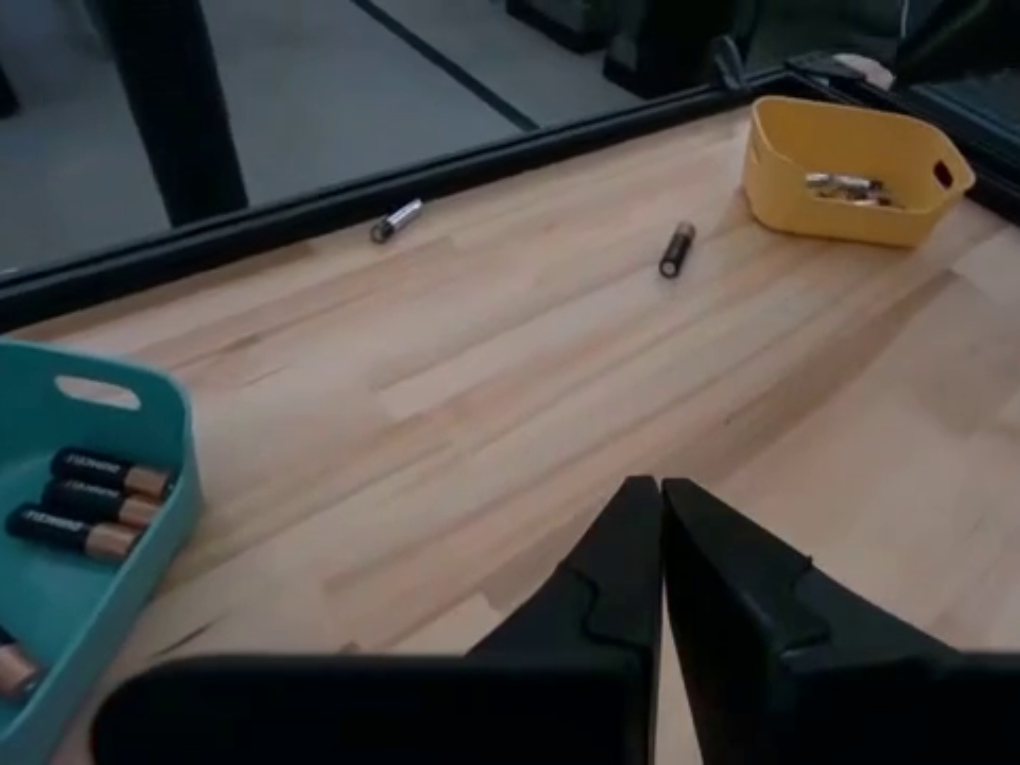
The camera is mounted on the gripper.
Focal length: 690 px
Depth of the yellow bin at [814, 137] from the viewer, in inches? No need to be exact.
It's about 21 inches away.
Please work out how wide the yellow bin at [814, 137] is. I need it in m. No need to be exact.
That'd be about 0.15 meters.
